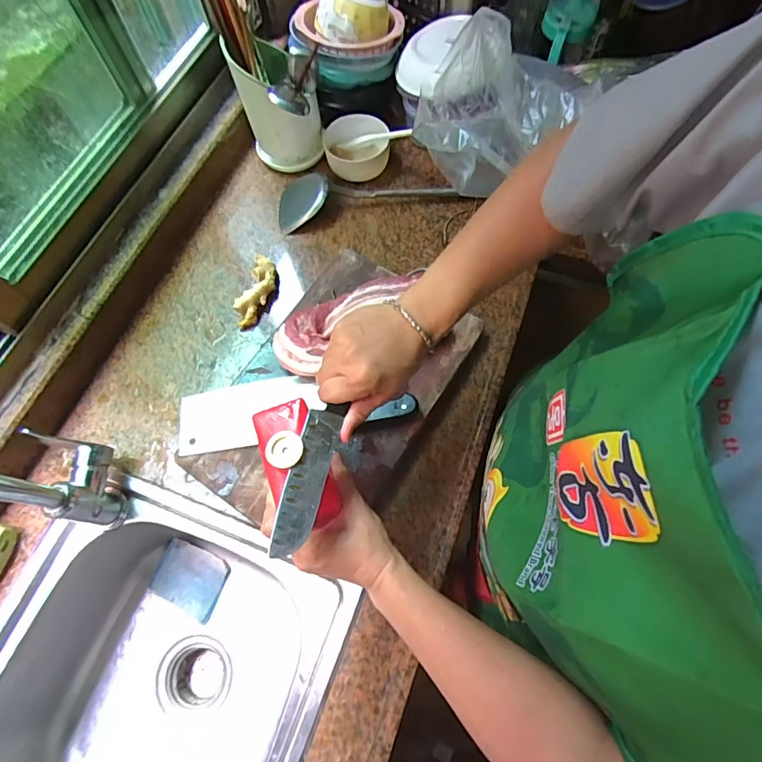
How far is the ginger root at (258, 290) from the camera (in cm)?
68.2
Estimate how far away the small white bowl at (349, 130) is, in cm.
76.6
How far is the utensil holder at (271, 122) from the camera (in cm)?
71.8
